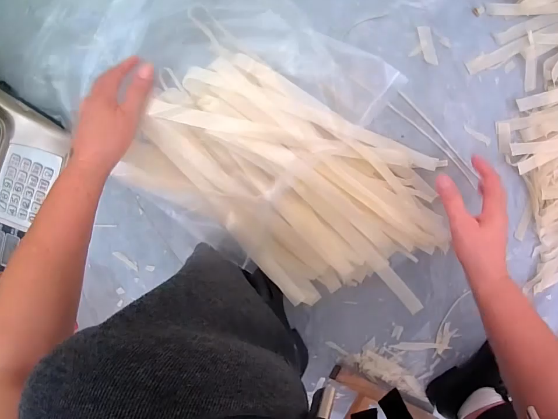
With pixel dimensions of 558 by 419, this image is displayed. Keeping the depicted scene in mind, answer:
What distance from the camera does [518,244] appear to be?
466 mm

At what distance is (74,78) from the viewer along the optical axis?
43.1 centimetres

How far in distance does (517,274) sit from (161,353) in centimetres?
55.2

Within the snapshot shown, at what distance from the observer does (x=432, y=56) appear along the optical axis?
1.313ft

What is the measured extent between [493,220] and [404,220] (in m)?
0.106

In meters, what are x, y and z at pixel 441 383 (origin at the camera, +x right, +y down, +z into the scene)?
(0.303, 0.325, 0.566)

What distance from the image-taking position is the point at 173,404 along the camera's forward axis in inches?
4.98

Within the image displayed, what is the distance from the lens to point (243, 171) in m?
0.392

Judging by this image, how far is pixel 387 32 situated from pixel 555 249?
429mm

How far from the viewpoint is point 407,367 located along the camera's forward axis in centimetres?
54.9

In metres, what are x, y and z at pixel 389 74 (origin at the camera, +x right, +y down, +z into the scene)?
(0.115, -0.148, 0.354)

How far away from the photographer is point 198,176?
1.298ft

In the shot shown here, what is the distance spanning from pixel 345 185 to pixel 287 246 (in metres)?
0.094

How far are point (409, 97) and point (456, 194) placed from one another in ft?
0.497

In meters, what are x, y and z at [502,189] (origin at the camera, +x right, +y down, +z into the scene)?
(0.253, -0.029, 0.352)

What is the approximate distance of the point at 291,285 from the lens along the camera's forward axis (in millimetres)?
408

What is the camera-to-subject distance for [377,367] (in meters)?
0.551
